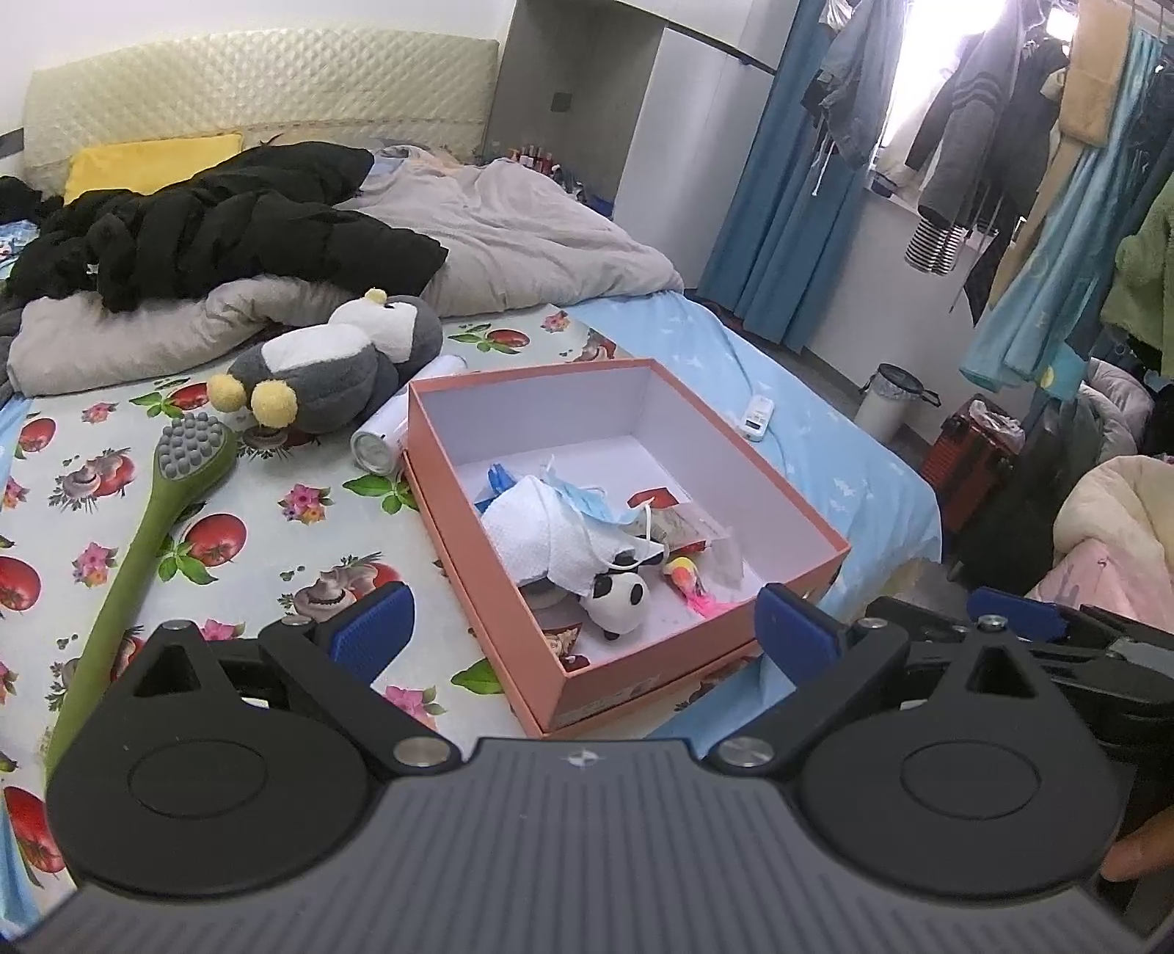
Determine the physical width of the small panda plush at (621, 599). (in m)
approx. 0.056 m
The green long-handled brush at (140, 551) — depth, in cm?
approx. 38.2 cm
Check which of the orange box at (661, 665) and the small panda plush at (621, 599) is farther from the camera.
the small panda plush
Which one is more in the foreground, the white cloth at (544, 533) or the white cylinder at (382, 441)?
the white cloth
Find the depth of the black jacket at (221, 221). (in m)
approx. 0.633 m
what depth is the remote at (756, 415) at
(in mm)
approx. 840 mm
